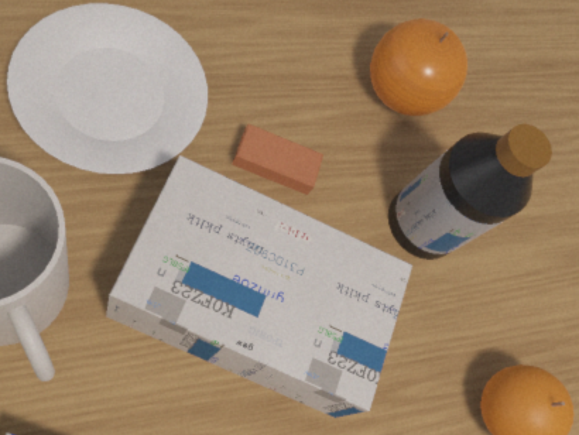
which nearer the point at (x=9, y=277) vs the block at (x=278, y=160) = the point at (x=9, y=277)
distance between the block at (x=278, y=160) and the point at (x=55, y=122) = 16.2 cm
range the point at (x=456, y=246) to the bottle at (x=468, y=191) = 7.3 cm
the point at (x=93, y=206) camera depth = 44.0 cm
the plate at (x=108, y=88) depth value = 47.2 cm
